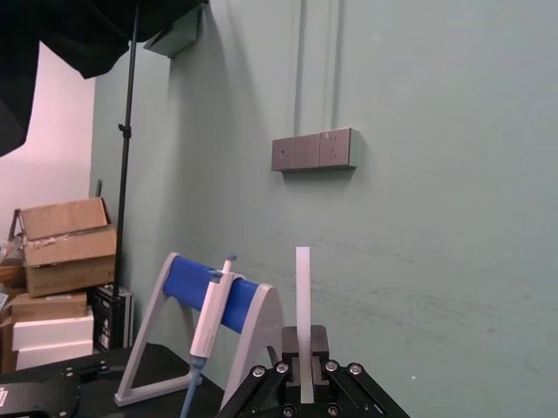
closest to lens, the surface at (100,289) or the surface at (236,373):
surface at (236,373)
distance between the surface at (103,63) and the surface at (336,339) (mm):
1130
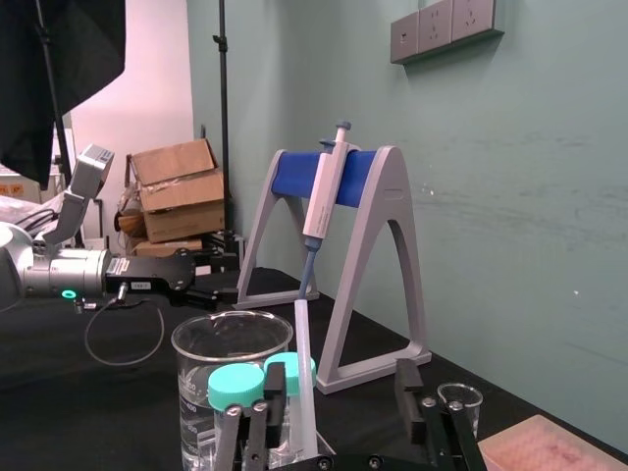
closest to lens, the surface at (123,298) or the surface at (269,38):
surface at (123,298)
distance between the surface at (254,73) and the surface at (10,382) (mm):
1436
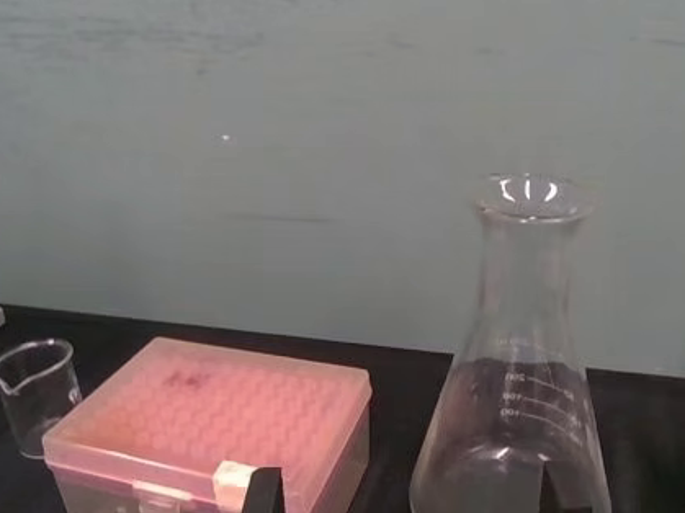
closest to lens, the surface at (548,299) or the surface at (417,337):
surface at (548,299)
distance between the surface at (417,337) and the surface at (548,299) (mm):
496
